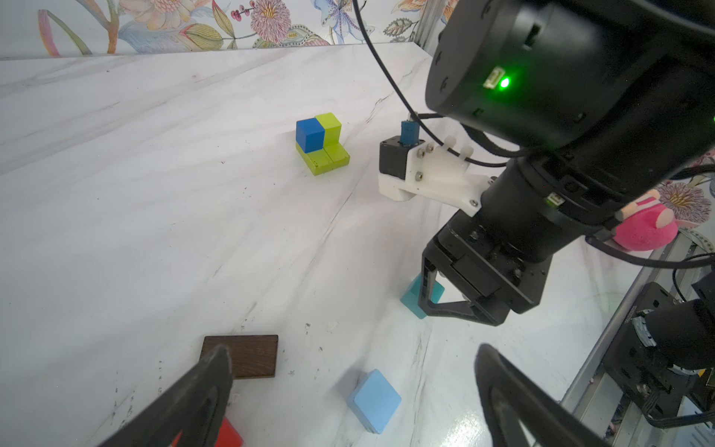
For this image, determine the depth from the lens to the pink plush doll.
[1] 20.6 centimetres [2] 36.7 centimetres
[2] 36.7 centimetres
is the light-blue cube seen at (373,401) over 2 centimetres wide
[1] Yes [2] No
[1] Yes
